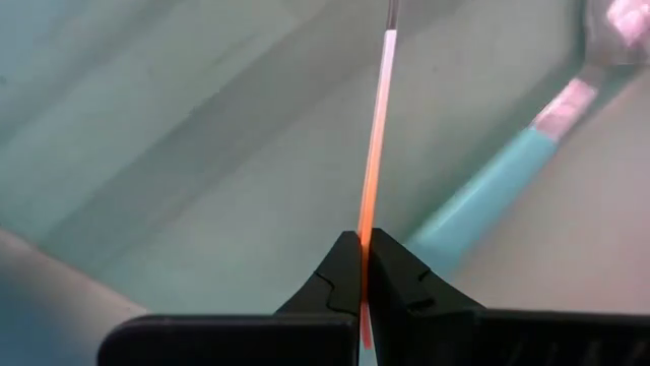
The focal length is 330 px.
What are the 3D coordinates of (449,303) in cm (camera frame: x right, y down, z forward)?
(2.3, 2.2, 6.1)

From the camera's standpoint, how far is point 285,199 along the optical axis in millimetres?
115

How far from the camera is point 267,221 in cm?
11.8

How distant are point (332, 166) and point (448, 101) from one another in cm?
4.2

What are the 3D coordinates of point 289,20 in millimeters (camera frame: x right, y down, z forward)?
(-11, -48, 96)

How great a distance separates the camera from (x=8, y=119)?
10.6 centimetres

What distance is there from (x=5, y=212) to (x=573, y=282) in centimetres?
21.3

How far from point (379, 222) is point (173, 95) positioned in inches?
3.16

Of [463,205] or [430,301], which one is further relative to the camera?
[463,205]

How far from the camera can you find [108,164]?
0.364 ft

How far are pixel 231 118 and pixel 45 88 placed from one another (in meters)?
0.059

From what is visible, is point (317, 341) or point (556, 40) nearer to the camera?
point (317, 341)

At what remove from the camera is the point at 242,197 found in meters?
0.115

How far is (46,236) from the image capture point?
0.120 metres

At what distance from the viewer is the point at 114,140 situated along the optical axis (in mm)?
108

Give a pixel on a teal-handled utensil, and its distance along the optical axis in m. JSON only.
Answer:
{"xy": [488, 193], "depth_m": 0.109}

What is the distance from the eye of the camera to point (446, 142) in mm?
108

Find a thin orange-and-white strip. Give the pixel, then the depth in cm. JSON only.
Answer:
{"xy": [378, 113], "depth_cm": 10.5}
